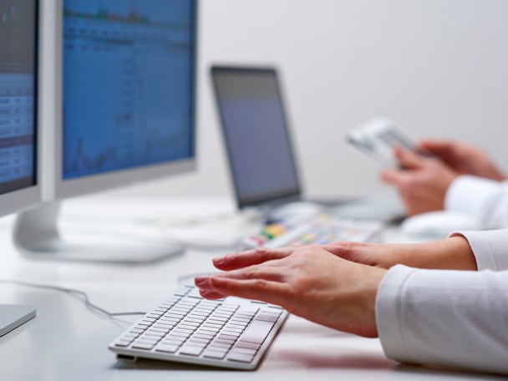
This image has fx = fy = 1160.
distance from the spacebar key at x=256, y=332 to the cuff of sleeve at x=392, y=312 - 0.4 ft.
the monitor stand at x=58, y=248 to the cuff of sleeve at x=392, y=312 depth separation - 1.4 ft.
the spacebar key at x=256, y=332 depth value - 3.2 ft.
the spot at pixel x=424, y=114 depth - 7.9 ft.
the handheld device at x=383, y=141 camera range - 5.9 ft.
